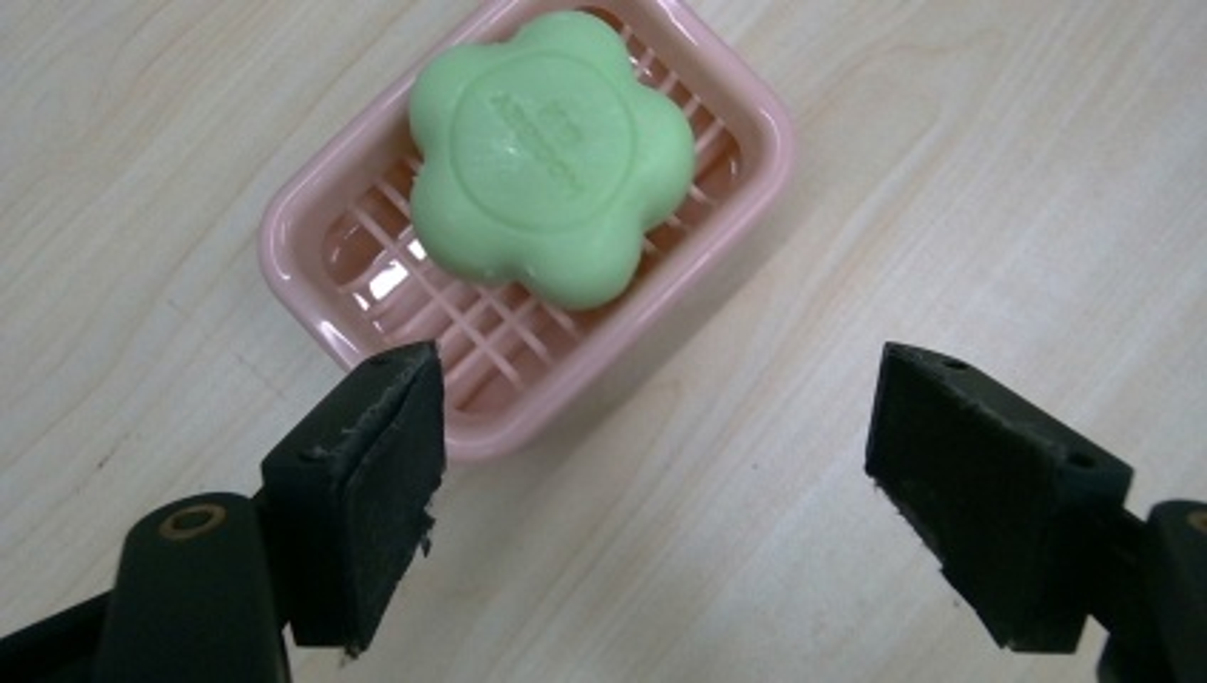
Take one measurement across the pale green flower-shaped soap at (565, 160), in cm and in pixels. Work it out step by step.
Real size ≈ 5.8 cm
Edges: (426, 164), (694, 157)
Apparent size = sqrt((694 - 426)^2 + (164 - 157)^2) = 268 px
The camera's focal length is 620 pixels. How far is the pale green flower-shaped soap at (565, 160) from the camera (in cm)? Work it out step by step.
Depth = focal length * real size / apparent size = 620 * 5.8 / 268 = 13.4 cm
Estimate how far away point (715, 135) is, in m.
0.17
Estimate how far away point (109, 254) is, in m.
0.18
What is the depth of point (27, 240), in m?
0.18
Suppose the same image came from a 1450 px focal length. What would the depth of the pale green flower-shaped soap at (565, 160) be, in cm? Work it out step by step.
Depth = focal length * real size / apparent size = 1450 * 5.8 / 268 = 31.4 cm
